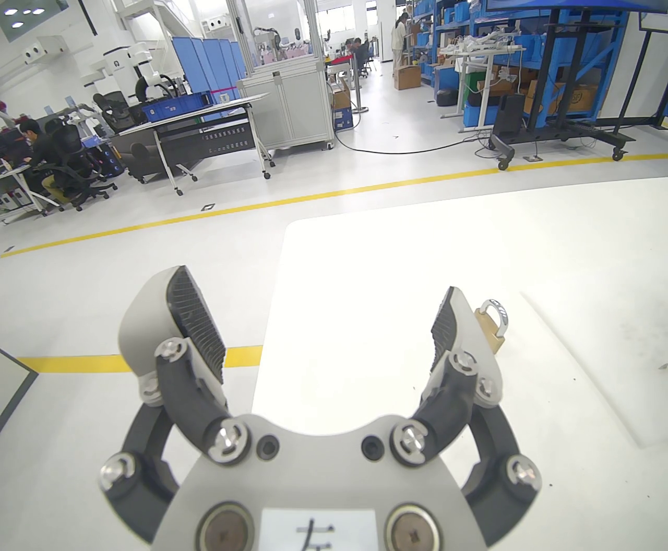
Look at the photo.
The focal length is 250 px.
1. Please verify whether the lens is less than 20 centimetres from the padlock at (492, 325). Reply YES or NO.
NO.
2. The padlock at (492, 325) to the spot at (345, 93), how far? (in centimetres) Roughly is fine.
396 centimetres.
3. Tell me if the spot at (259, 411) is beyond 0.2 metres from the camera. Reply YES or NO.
YES.
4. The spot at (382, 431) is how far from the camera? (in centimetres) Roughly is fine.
6 centimetres.
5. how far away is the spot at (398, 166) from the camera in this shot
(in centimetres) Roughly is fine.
228 centimetres.
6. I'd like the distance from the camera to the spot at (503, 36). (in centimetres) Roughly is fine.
223 centimetres.
